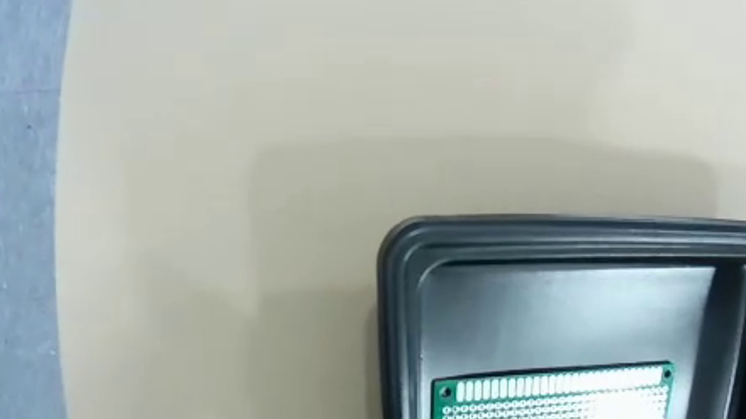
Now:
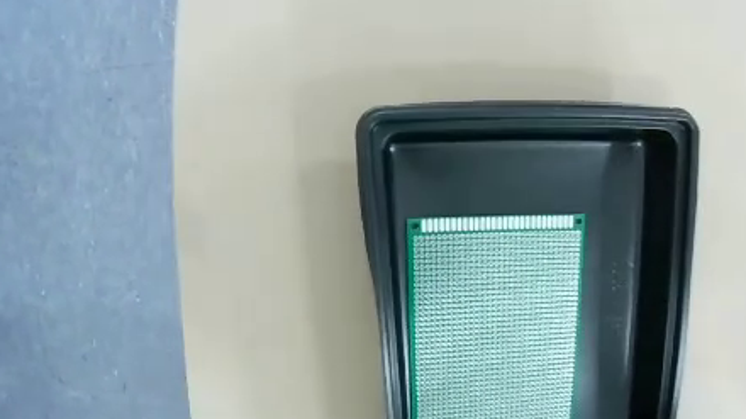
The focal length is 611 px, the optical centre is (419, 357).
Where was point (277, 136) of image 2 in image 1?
[223, 242]
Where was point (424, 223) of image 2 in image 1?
[461, 387]
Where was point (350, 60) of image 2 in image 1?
[351, 116]
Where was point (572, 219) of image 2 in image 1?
[658, 373]
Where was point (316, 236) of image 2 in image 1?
[285, 406]
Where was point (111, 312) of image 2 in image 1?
[24, 364]
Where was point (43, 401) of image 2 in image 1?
out of view
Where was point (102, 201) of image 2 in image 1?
[16, 239]
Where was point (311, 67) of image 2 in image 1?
[285, 124]
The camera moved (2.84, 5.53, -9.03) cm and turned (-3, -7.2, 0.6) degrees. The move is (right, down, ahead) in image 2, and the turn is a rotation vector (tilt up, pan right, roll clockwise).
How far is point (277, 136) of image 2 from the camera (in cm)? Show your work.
Same point in image 1: (223, 242)
Lens distortion: too large to triangulate
Depth ≈ 23.3 cm
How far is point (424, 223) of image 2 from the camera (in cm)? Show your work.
Same point in image 1: (461, 387)
Lens distortion: small
Without the rotation = (461, 387) rotated by (3, 7.2, -0.6) degrees = (539, 354)
Shift in y = 354 - 223 = 131 px
Pixels from centre = 354 - 357 = -3 px
Depth = (focal length · move down - pixels from centre · move ahead) / shift = (611 · 5.53 - (-3) · (-9.03)) / 131 = (3378.83 - 27.09) / 131 = 3351.74 / 131 = 25.6 cm
